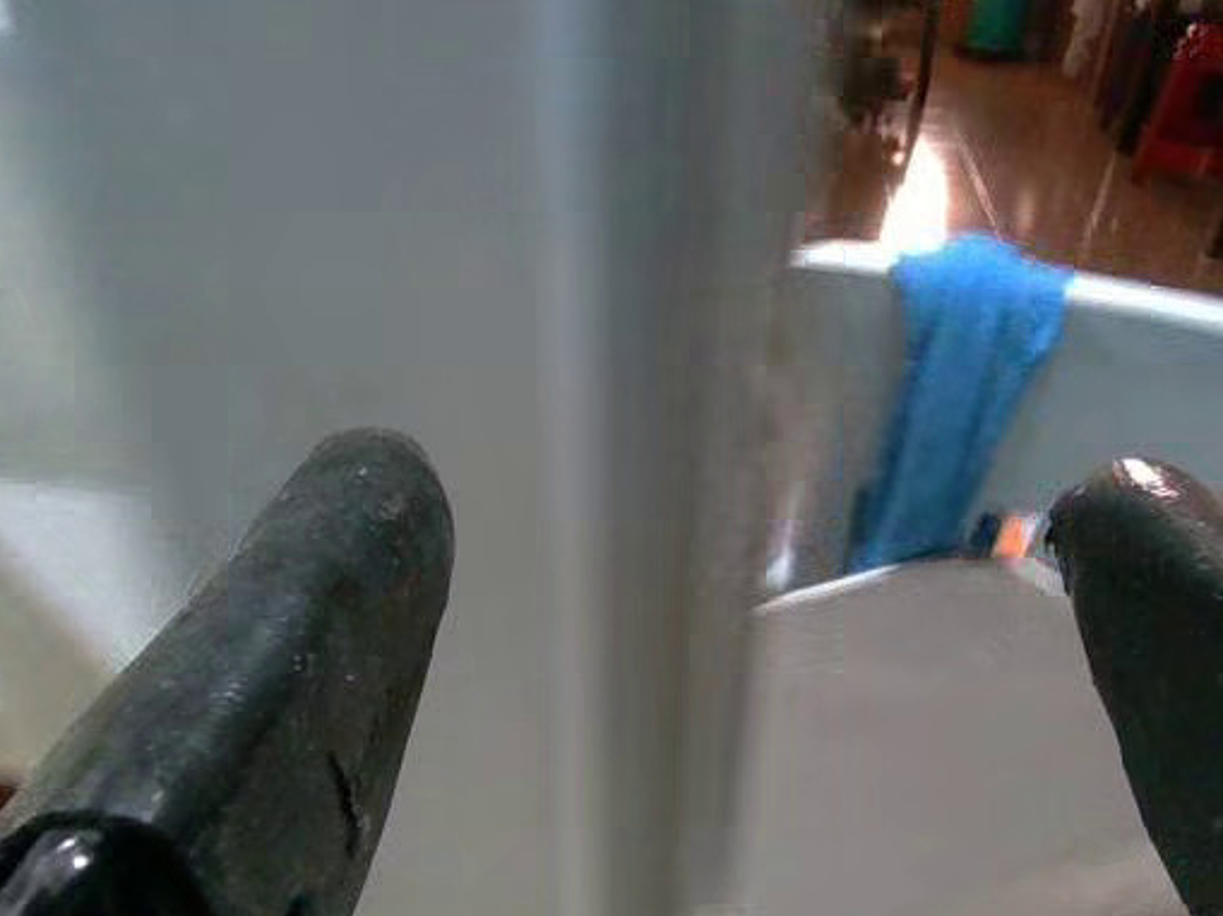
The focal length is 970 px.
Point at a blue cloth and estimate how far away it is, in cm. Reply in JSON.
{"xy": [981, 306], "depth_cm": 64.6}
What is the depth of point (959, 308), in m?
0.649
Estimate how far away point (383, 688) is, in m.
0.077
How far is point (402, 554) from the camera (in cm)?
8.2
